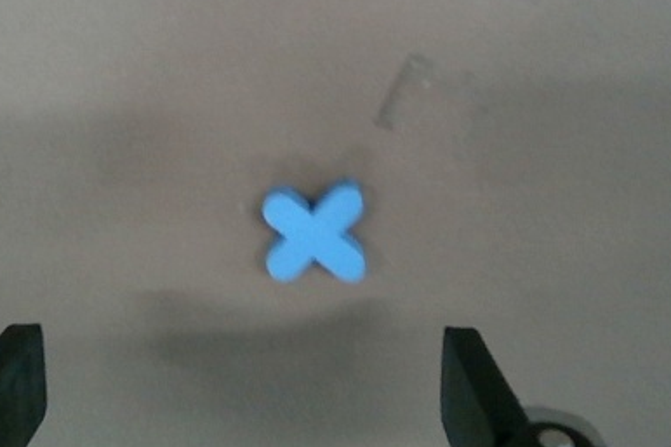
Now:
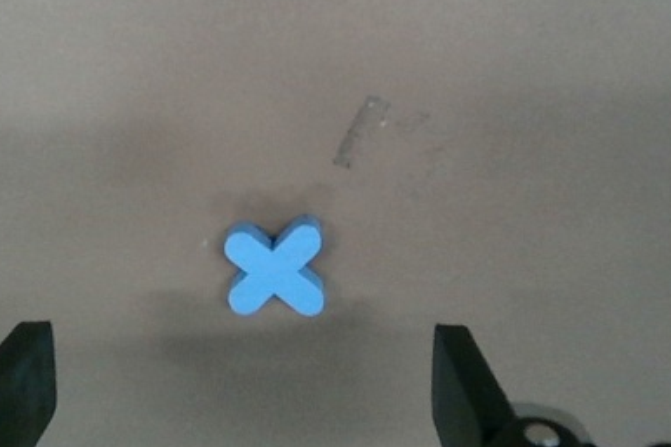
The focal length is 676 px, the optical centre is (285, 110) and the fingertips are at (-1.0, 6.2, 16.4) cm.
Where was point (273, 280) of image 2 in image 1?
[314, 245]
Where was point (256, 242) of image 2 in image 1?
[295, 206]
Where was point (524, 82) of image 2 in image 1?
[571, 40]
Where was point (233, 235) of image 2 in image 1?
[272, 199]
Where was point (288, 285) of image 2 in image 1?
[328, 249]
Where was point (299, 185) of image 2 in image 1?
[340, 147]
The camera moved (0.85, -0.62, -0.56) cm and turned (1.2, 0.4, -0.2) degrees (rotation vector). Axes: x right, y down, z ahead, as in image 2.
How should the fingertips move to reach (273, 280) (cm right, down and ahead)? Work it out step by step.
Same point in image 1: (314, 245)
Lens distortion: small
With the camera's turn undone = (314, 245) rotated by (-1.2, -0.4, 0.2) degrees = (309, 260)
Parallax in x = 309 − 273 = 36 px
Pixels from centre = 309 − 285 = 24 px
Depth = (focal length × move right − pixels from centre × move ahead) / parallax = (676 × 0.85 − 24 × (-0.56)) / 36 = (574.6 − (-13.44)) / 36 = 588.04 / 36 = 16.3 cm
Right of the camera = (x − centre x) × depth / focal length = (273 − 285) × 16.3 / 676 = -0.3 cm
Down from the camera = (y − centre y) × depth / focal length = (280 − 110) × 16.3 / 676 = 4.1 cm
From the fingertips = (right, down, depth) − fingertips = (-0.3, 4.1, 16.3) − (-1.0, 6.2, 16.4) = (0.7, -2.1, -0.1) cm
Is that point where the fingertips would close? no
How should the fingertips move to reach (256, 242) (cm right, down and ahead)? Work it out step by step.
Same point in image 1: (295, 206)
Lens distortion: small
With the camera's turn undone = (295, 206) rotated by (-1.2, -0.4, 0.2) degrees = (290, 221)
Parallax in x = 290 − 256 = 34 px
Pixels from centre = 290 − 285 = 5 px
Depth = (focal length × move right − pixels from centre × move ahead) / parallax = (676 × 0.85 − 5 × (-0.56)) / 34 = (574.6 − (-2.8)) / 34 = 577.4 / 34 = 17.0 cm
Right of the camera = (x − centre x) × depth / focal length = (256 − 285) × 17.0 / 676 = -0.7 cm
Down from the camera = (y − centre y) × depth / focal length = (242 − 110) × 17.0 / 676 = 3.3 cm
From the fingertips = (right, down, depth) − fingertips = (-0.7, 3.3, 17.0) − (-1.0, 6.2, 16.4) = (0.3, -2.9, 0.6) cm
Is that point where the fingertips would close? no
